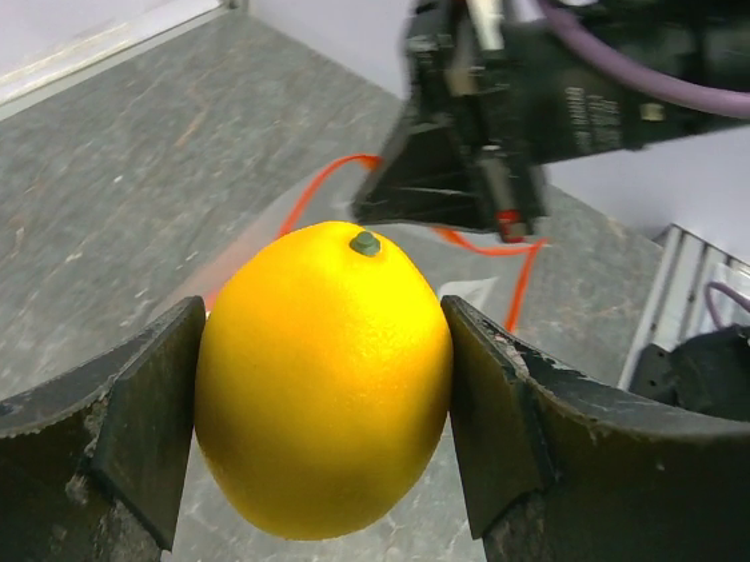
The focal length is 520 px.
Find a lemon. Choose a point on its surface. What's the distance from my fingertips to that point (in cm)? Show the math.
Where the fingertips would meet: at (322, 308), depth ≈ 14.9 cm
Lemon: at (324, 371), depth ≈ 9.8 cm
Forward = object depth - fingertip depth = 9.8 - 14.9 = -5.1 cm
Right of the fingertips ≈ 0.1 cm
Down from the fingertips ≈ 0.6 cm
Distance = √(forward² + right² + down²) = √((-5.1)² + 0.1² + 0.6²) = 5.1 cm
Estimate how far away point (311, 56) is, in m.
0.768
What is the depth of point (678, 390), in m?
0.404
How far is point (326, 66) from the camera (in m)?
0.759
